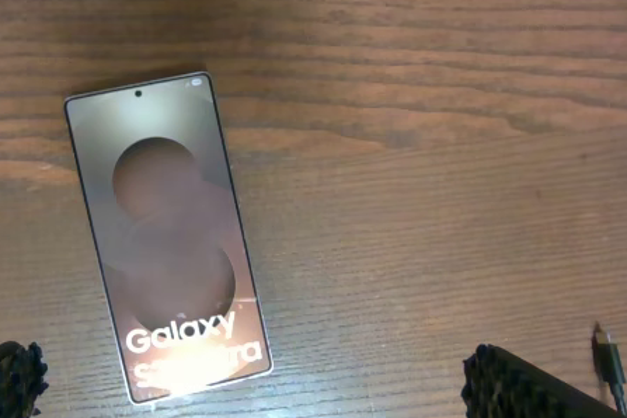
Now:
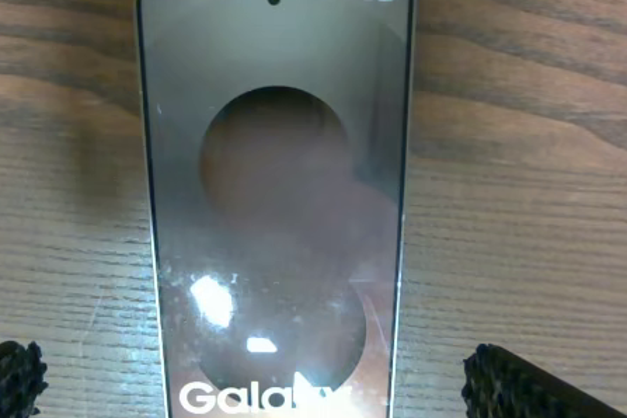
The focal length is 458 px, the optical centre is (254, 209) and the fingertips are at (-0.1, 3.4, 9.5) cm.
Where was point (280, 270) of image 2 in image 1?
[174, 247]
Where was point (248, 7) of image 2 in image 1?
[126, 100]
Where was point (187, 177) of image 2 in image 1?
[108, 199]
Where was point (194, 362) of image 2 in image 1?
[131, 316]
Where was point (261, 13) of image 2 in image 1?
[133, 102]
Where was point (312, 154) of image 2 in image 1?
[177, 171]
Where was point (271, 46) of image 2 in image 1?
[142, 118]
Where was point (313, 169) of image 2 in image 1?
[180, 180]
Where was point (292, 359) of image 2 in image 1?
[193, 301]
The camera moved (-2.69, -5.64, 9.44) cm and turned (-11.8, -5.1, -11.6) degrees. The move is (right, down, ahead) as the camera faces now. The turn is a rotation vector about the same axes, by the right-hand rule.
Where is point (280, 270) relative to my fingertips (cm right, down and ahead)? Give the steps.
Match in image 1: (174, 247)
Lens distortion: small
Corrected for the turn = (174, 247) rotated by (11.8, 5.1, 11.6) degrees = (218, 140)
Disparity in y = 140 - 270 = -130 px
Pixels from centre = 140 - 209 = -69 px
Depth = (focal length * move down - pixels from centre * move ahead) / disparity = (458 * (-5.64) - (-69) * 9.44) / (-130) = (-2583.12 - (-651.36)) / (-130) = -1931.76 / (-130) = 14.9 cm
Right of the camera = (x - centre x) * depth / focal length = (280 - 254) * 14.9 / 458 = 0.8 cm
Down from the camera = (y - centre y) * depth / focal length = (270 - 209) * 14.9 / 458 = 2.0 cm
Offset = (right, down, depth) - fingertips = (0.8, 2.0, 14.9) - (-0.1, 3.4, 9.5) = (0.9, -1.4, 5.4) cm
Would closing now pinch that exact spot? no
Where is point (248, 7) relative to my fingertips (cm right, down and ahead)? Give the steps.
Match in image 1: (126, 100)
Lens distortion: small
Corrected for the turn = (126, 100) rotated by (11.8, 5.1, 11.6) degrees = (196, -24)
Disparity in x = 196 - 248 = -52 px
Pixels from centre = 196 - 254 = -58 px
Depth = (focal length * move right - pixels from centre * move ahead) / disparity = (458 * (-2.69) - (-58) * 9.44) / (-52) = (-1232.02 - (-547.52)) / (-52) = -684.5 / (-52) = 13.2 cm
Right of the camera = (x - centre x) * depth / focal length = (248 - 254) * 13.2 / 458 = -0.2 cm
Down from the camera = (y - centre y) * depth / focal length = (7 - 209) * 13.2 / 458 = -5.8 cm
Offset = (right, down, depth) - fingertips = (-0.2, -5.8, 13.2) - (-0.1, 3.4, 9.5) = (-0.1, -9.2, 3.7) cm
Would closing now pinch that exact spot? no
